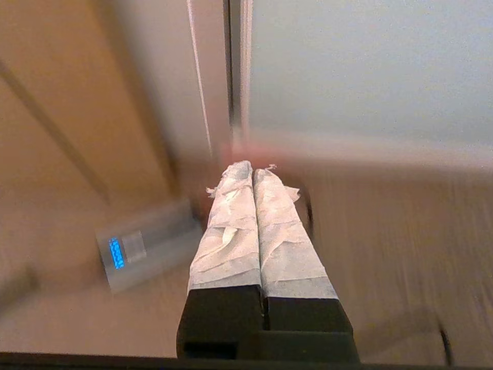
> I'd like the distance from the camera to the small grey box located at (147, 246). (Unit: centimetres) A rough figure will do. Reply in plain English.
68 cm, roughly.
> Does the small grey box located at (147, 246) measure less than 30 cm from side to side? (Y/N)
Y
